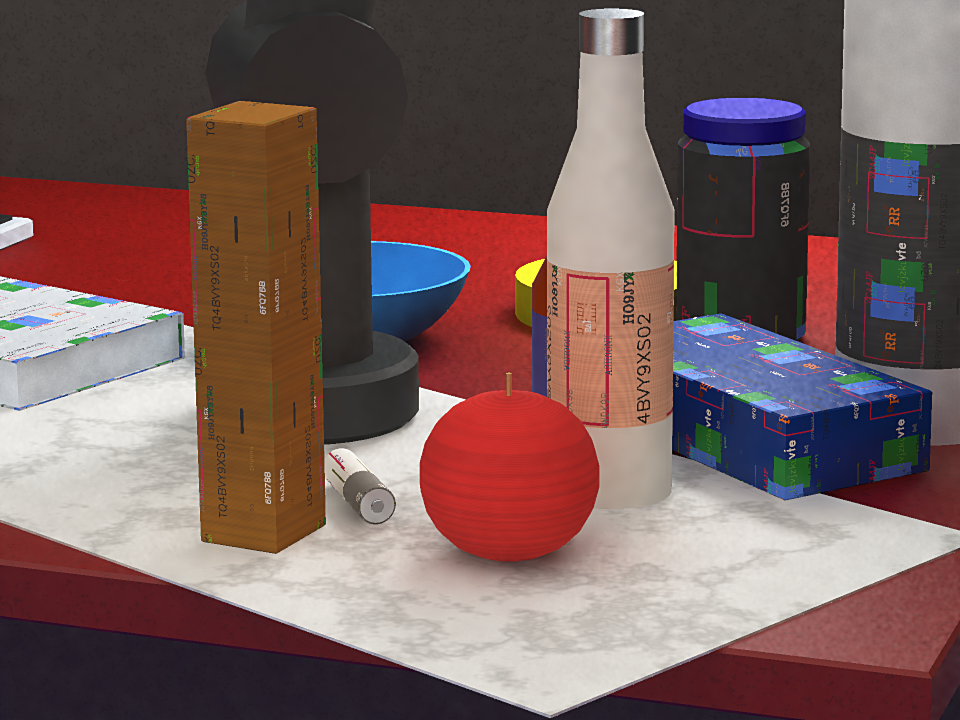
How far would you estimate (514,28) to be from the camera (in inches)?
78.55

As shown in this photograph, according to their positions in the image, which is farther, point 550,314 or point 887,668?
point 550,314

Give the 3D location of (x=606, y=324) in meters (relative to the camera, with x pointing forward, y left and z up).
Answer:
(1.384, -0.059, 0.017)

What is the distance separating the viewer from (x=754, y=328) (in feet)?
5.135

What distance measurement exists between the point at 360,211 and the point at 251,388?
0.207 metres

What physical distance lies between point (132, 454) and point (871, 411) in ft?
1.214

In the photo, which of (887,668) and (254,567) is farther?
(254,567)

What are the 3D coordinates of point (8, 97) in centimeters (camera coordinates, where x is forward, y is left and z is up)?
(214.3, 34.0, 18.9)

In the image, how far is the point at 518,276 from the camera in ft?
5.765

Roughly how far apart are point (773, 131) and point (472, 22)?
411 millimetres

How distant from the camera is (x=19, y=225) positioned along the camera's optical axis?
6.403 feet

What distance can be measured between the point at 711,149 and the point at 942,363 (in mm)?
220

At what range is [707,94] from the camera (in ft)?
6.430

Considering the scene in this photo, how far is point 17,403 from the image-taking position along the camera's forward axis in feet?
5.173

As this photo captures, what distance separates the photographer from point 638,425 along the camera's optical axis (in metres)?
1.400

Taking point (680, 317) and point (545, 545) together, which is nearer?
point (545, 545)

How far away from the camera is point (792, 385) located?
1.460 meters
